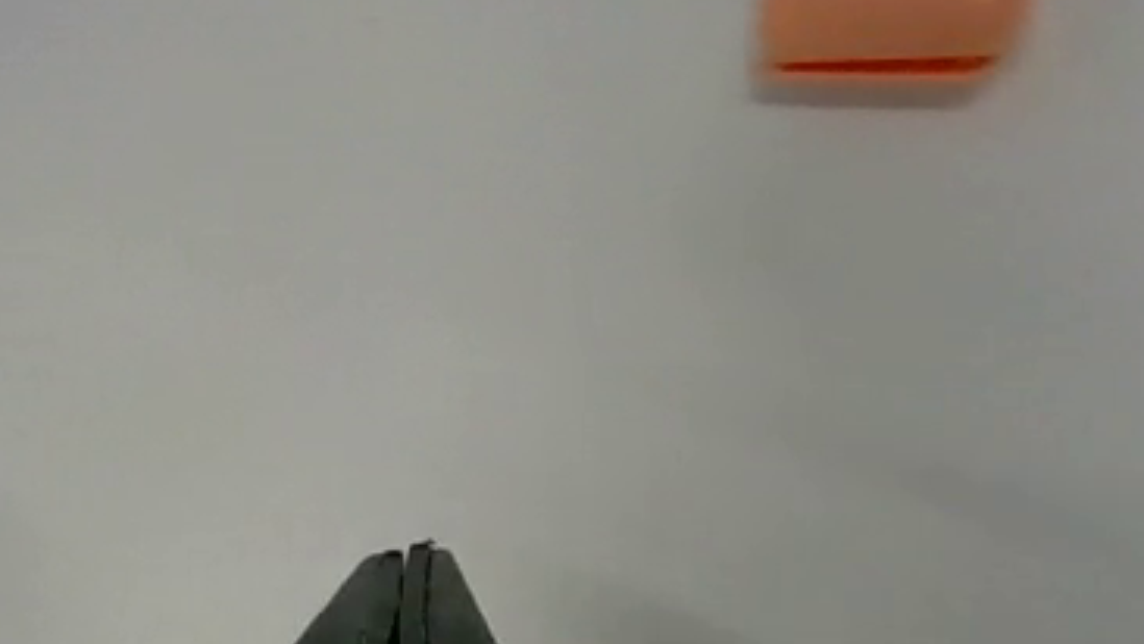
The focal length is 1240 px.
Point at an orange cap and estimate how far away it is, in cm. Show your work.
Location: (892, 20)
Opposite edges: (761, 15), (1023, 15)
Size in the image = 1023 - 761 = 262 px
Actual size ≈ 4.6 cm
Depth = focal length · actual size / size in the image = 1240 · 4.6 / 262 = 21.8 cm
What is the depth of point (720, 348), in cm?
24.0
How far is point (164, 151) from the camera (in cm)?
33.3
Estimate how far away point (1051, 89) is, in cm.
20.5
